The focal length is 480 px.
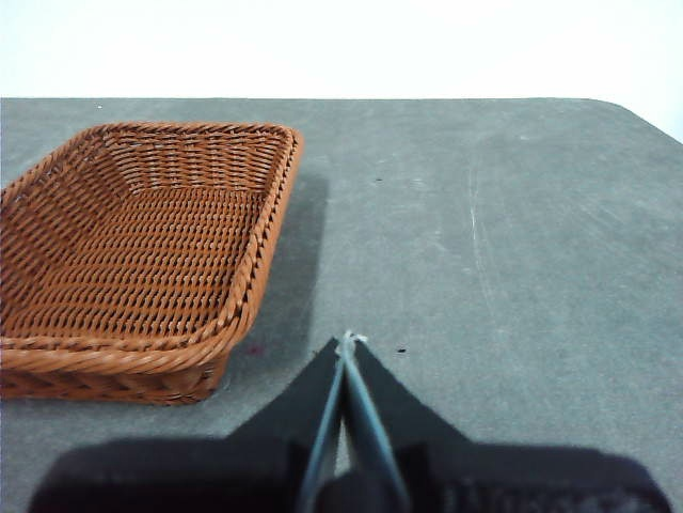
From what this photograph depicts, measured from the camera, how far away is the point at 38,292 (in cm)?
31.6

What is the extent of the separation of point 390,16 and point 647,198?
408 millimetres

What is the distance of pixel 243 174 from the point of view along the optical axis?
0.429 meters

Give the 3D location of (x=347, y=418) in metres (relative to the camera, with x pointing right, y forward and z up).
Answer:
(-0.001, 0.119, -0.040)

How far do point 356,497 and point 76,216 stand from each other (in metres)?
0.362

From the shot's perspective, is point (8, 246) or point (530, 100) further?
point (530, 100)

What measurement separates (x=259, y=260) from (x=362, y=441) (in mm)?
170

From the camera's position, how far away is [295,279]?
1.125 feet

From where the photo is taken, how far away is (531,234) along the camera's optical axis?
39.9cm

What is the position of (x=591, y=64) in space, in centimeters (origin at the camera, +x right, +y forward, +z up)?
(34.7, 69.4, 27.3)

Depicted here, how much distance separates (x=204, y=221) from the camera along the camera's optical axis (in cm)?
38.7

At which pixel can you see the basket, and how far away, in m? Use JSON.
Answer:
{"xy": [144, 258], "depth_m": 0.347}

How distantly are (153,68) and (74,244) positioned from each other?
0.427 metres

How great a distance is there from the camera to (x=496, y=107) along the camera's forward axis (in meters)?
0.688

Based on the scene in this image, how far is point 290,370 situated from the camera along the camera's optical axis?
274mm

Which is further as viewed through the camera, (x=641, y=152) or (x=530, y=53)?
(x=530, y=53)

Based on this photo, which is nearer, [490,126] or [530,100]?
[490,126]

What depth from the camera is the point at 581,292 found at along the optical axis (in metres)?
0.336
